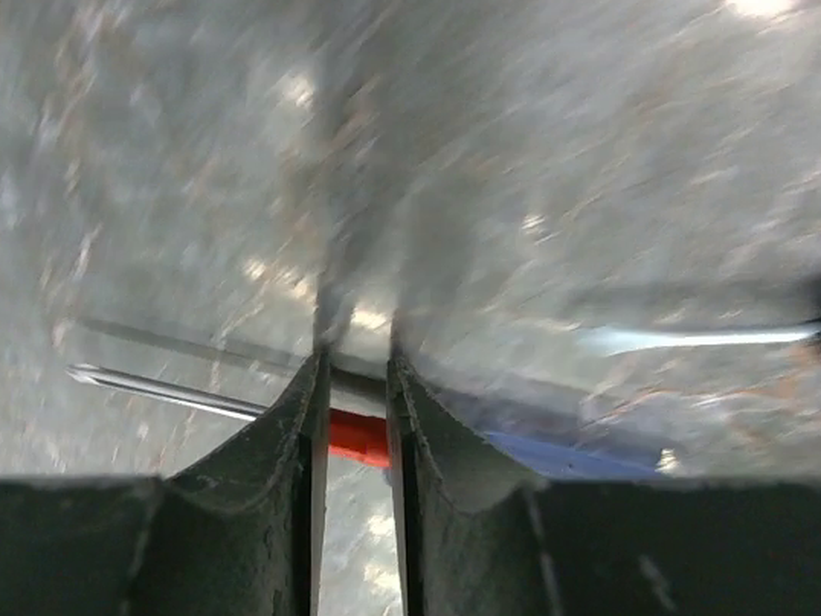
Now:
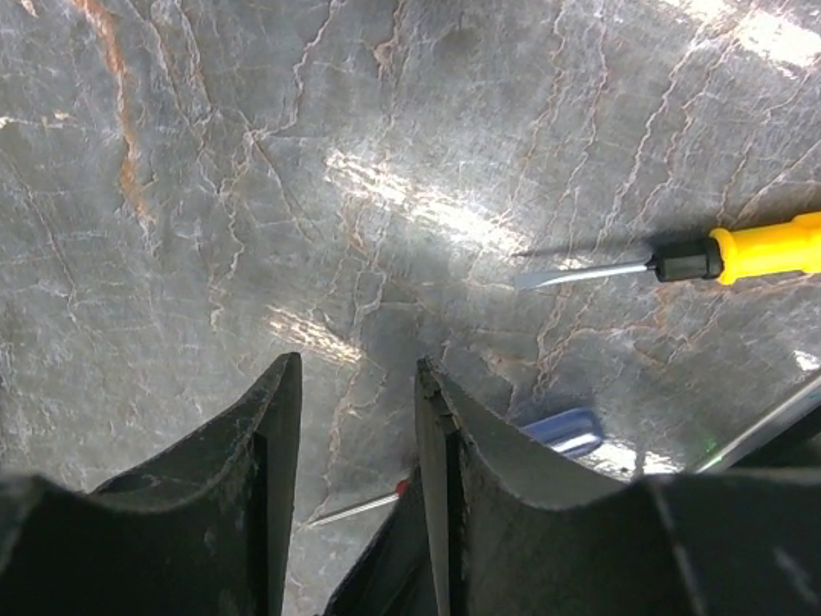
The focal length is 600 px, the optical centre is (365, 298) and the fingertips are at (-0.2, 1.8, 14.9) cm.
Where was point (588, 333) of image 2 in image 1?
[665, 397]
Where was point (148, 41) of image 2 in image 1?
out of view
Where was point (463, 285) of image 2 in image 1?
[483, 317]
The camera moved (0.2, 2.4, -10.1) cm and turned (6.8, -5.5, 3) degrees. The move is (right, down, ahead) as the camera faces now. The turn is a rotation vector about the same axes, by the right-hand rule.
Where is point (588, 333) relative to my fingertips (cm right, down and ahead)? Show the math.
Match in image 1: (665, 397)
Lens distortion: small
Corrected for the turn = (665, 397) rotated by (-6.8, 5.5, -3) degrees = (758, 461)
Disparity in x = 758 - 588 = 170 px
Pixels from centre = 758 - 365 = 393 px
Depth = (focal length · move right - pixels from centre · move ahead) / disparity = (600 · 0.2 - 393 · (-10.1)) / 170 = (120 - (-3969.3)) / 170 = 4089.3 / 170 = 24.1 cm
Right of the camera = (x - centre x) · depth / focal length = (588 - 365) · 24.1 / 600 = 9.0 cm
Down from the camera = (y - centre y) · depth / focal length = (333 - 298) · 24.1 / 600 = 1.4 cm
Offset = (right, down, depth) - fingertips = (9.0, 1.4, 24.1) - (-0.2, 1.8, 14.9) = (9.2, -0.4, 9.2) cm
Is that point where the fingertips would close? no
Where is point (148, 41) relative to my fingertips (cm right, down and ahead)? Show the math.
Match in image 1: out of view, so can't triangulate
Depth by eye ≈ 19.4 cm
Right of the camera = (x - centre x) · depth / focal length = (148 - 365) · 19.4 / 600 = -7.0 cm
Down from the camera = (y - centre y) · depth / focal length = (41 - 298) · 19.4 / 600 = -8.3 cm
Offset = (right, down, depth) - fingertips = (-7.0, -8.3, 19.4) - (-0.2, 1.8, 14.9) = (-6.8, -10.1, 4.5) cm
Is that point where the fingertips would close? no
